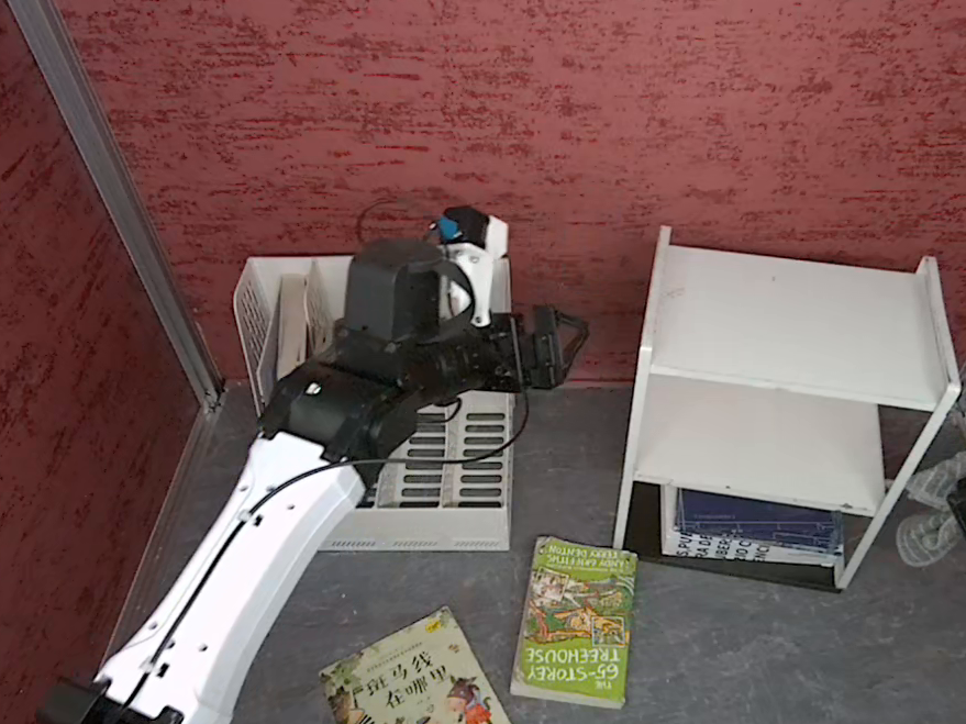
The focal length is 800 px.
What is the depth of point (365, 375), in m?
0.544
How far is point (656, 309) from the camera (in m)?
0.794
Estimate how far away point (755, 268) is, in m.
0.886
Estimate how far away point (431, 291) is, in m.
0.542
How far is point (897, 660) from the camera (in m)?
0.957
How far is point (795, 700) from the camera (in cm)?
92.2
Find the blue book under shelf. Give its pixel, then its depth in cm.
(712, 523), 97.6 cm
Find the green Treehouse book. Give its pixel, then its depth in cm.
(576, 639), 93.4 cm
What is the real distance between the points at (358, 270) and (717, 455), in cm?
52.0
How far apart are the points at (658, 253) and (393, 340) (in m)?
0.406
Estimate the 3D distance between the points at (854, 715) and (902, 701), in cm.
6.2
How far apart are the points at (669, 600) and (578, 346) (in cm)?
43.6
